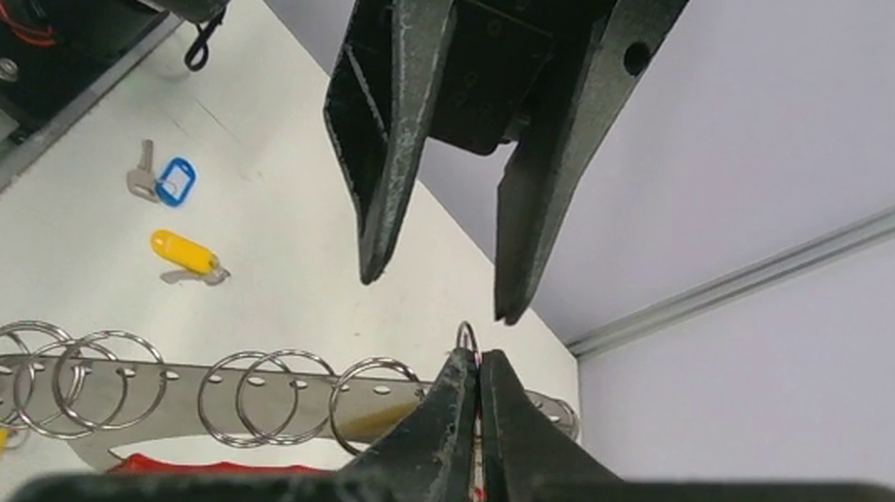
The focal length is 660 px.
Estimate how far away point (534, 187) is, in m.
0.18
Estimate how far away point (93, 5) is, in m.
0.42
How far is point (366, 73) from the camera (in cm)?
19.1
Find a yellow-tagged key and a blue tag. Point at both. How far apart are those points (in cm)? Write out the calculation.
Yellow-tagged key: at (175, 249), depth ≈ 45.7 cm
Blue tag: at (175, 182), depth ≈ 48.0 cm
Gap in the image plane ≈ 5.2 cm
Depth gap = 48.0 − 45.7 = 2.3 cm
Total distance = √(gap in the image plane² + depth gap²) = √(5.2² + 2.3²) = 5.7 cm
